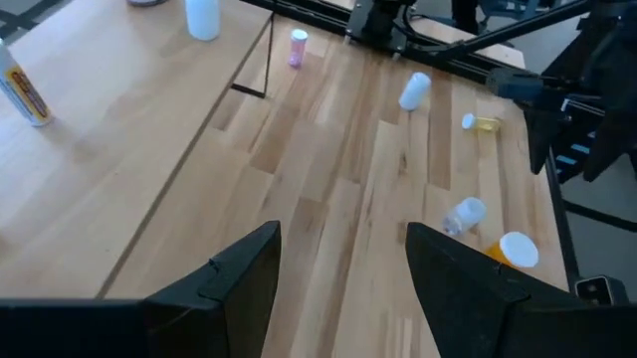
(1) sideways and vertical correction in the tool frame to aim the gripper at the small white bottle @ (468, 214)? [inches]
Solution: 7.2 inches to the right; 5.1 inches down
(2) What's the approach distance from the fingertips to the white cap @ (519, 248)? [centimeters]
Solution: 24.5 centimeters
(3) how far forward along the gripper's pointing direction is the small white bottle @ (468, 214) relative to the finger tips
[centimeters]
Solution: 28.7 centimeters
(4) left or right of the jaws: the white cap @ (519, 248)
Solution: right
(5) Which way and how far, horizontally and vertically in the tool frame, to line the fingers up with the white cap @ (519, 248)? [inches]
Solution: 9.1 inches to the right; 6.1 inches down
